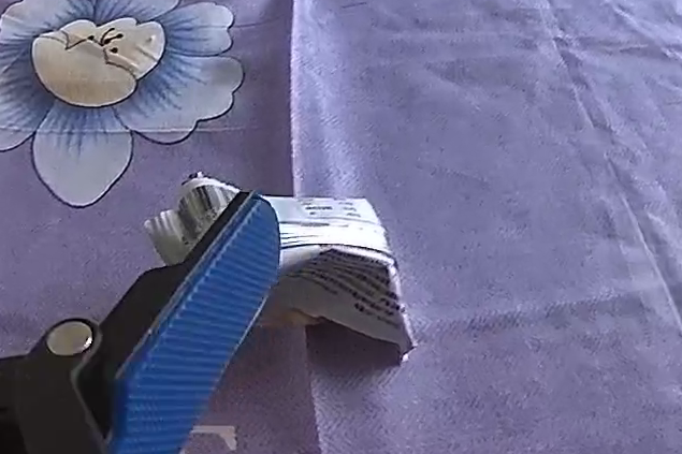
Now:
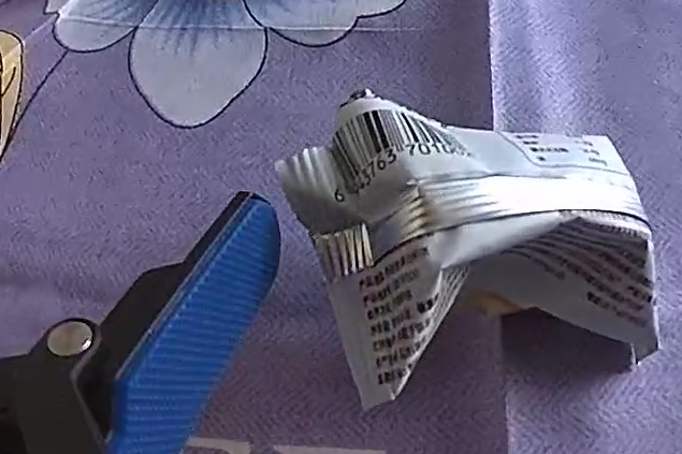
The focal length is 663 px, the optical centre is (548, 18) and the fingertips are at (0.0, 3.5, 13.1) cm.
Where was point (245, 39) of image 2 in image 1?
[116, 139]
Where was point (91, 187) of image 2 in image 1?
[14, 253]
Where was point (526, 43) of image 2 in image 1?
[319, 135]
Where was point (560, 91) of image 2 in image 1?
[344, 170]
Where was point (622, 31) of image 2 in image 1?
[393, 123]
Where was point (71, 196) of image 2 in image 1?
out of view
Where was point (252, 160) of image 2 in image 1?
[129, 228]
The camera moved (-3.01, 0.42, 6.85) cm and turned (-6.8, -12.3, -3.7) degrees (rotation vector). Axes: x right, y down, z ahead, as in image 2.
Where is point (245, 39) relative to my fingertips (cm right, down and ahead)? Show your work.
Match in image 1: (116, 139)
Lens distortion: too large to triangulate
Depth ≈ 18.6 cm
Right of the camera ≈ -9.2 cm
Down from the camera ≈ 0.6 cm
Offset = (right, down, depth) - fingertips = (-9.2, 0.6, 18.6) - (0.0, 3.5, 13.1) = (-9.2, -2.9, 5.5) cm
Between the fingers? no
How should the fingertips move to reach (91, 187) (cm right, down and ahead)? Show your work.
Match in image 1: (14, 253)
Lens distortion: too large to triangulate
Depth ≈ 14.5 cm
Right of the camera ≈ -12.5 cm
Down from the camera ≈ 4.6 cm
Offset = (right, down, depth) - fingertips = (-12.5, 4.6, 14.5) - (0.0, 3.5, 13.1) = (-12.5, 1.1, 1.4) cm
Between the fingers? no
